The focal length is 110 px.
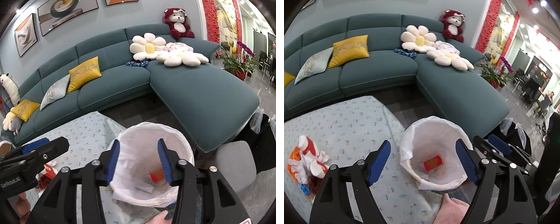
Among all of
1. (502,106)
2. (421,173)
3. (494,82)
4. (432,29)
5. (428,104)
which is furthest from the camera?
(494,82)

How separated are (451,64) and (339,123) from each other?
957mm

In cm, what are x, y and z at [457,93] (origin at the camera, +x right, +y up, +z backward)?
(22.7, 12.3, -66.4)

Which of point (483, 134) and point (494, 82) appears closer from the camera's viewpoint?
point (483, 134)

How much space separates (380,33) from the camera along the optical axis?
3.092 feet

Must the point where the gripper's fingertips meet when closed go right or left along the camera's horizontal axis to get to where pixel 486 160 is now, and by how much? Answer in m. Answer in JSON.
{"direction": "right", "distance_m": 0.058}

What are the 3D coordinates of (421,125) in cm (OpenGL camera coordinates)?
(-0.3, -4.7, -36.9)

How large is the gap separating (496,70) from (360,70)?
2.65 meters

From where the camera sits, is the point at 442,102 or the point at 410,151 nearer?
the point at 410,151

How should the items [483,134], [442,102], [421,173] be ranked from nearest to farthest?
[421,173] → [483,134] → [442,102]

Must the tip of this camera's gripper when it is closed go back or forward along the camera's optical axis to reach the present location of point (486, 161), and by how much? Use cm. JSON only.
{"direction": "back", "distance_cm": 5.6}

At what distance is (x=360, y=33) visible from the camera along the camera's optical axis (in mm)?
817

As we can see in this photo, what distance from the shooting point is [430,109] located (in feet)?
3.59

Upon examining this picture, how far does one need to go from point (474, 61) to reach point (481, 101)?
32.23 inches

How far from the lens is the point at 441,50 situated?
1.12 metres

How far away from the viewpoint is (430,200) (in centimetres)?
27.8

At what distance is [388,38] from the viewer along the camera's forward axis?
100.7cm

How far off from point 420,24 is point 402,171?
63.98 inches

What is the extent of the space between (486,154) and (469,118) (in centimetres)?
48.5

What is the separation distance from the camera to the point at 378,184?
0.748 ft

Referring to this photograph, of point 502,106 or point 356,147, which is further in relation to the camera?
point 502,106

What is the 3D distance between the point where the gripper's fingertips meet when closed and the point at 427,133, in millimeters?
312

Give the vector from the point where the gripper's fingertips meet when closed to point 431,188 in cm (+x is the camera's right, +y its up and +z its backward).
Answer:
(2.6, -16.9, -9.9)

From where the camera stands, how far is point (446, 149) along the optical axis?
46.8 cm

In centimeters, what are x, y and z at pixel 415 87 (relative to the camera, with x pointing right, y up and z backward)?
(-7.9, 29.2, -122.7)

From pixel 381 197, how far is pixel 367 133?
21.9 centimetres

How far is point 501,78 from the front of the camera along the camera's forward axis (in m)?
1.95
